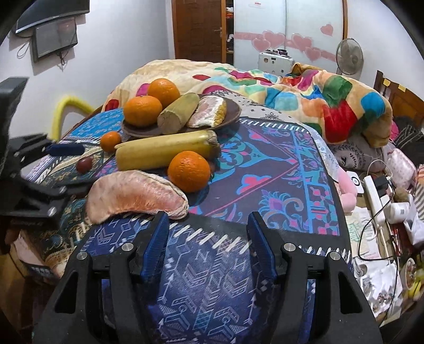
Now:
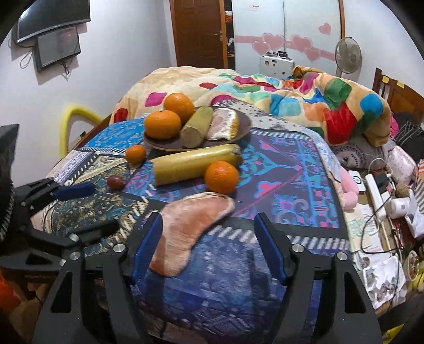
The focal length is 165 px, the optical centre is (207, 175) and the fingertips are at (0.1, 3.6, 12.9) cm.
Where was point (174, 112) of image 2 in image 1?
[156, 98]
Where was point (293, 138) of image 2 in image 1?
[287, 129]
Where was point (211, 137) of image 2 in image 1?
[193, 124]
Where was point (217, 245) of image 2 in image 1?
[183, 251]
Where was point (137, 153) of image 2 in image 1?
[112, 140]
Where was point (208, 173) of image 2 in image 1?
[173, 164]
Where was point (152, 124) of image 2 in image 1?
[131, 110]
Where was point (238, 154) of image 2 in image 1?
[214, 143]
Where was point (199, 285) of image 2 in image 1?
[157, 300]
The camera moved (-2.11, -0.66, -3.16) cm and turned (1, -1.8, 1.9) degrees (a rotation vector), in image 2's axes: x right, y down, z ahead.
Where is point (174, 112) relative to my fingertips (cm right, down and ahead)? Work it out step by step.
Same point in image 1: (156, 98)
Lens distortion: too large to triangulate
Estimated depth ≈ 26.3 cm
Right of the camera ≈ -5.6 cm
Down from the camera ≈ -10.7 cm
Offset = (right, down, depth) − fingertips = (-5.6, -10.7, 26.3) − (0.1, 3.6, 12.9) = (-5.7, -14.3, 13.4) cm
Would the fingertips close on that exact spot? no
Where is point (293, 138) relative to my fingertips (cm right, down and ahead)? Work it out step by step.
Same point in image 1: (287, 129)
Lens distortion: too large to triangulate
Estimated depth ≈ 25.9 cm
Right of the camera ≈ 15.3 cm
Down from the camera ≈ -6.6 cm
Offset = (right, down, depth) − fingertips = (15.3, -6.6, 25.9) − (0.1, 3.6, 12.9) = (15.2, -10.2, 13.0) cm
Would the fingertips close on that exact spot? no
